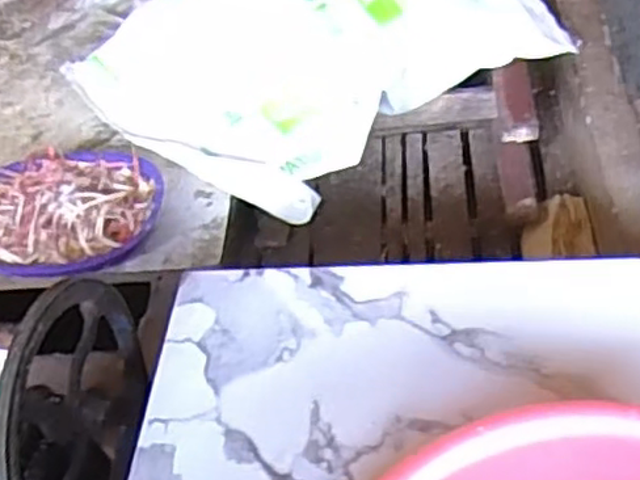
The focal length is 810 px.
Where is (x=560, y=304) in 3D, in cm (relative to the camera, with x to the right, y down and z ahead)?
(23.4, 6.3, 77.9)

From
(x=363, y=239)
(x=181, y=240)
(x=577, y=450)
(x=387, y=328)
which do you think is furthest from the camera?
(x=363, y=239)

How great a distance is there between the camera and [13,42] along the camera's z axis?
1576 mm

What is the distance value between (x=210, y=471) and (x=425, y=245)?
0.70 metres

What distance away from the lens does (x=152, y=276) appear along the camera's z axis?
1159 mm

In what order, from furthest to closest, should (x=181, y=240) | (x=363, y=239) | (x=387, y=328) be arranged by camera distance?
(x=363, y=239)
(x=181, y=240)
(x=387, y=328)

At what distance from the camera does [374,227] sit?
4.532 feet

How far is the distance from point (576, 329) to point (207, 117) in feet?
2.26

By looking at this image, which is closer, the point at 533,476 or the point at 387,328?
the point at 533,476

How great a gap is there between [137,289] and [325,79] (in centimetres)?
40.2

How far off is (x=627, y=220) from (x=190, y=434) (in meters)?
0.67

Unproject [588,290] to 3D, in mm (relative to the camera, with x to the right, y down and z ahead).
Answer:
(264, 50, 785)

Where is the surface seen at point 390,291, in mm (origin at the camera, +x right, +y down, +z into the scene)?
(71, 52, 822)

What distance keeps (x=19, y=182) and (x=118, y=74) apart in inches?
8.66

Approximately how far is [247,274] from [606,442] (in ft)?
1.39

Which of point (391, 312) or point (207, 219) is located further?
point (207, 219)

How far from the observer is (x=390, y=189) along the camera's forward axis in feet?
4.69

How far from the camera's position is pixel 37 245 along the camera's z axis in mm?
1131

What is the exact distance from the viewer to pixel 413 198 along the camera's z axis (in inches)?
55.59

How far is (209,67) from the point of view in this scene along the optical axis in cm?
124.4

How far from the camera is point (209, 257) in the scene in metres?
1.17

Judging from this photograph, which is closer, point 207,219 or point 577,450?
point 577,450

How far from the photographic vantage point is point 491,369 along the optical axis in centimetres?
74.1
